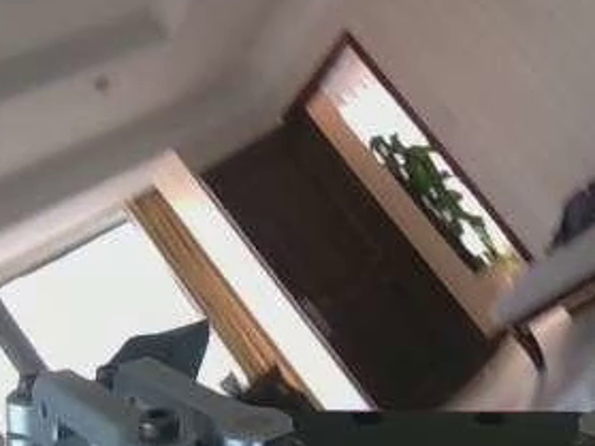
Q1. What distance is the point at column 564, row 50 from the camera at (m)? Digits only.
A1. 3.9

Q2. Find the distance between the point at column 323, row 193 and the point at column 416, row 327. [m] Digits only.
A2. 1.0

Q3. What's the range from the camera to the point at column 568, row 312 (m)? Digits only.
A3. 4.6

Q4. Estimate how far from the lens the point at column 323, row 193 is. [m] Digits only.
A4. 5.4

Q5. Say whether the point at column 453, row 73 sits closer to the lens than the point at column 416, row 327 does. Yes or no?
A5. yes

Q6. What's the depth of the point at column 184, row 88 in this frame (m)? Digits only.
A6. 5.1

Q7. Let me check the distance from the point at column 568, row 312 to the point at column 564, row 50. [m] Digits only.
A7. 1.5

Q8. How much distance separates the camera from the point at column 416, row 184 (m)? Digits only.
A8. 5.6

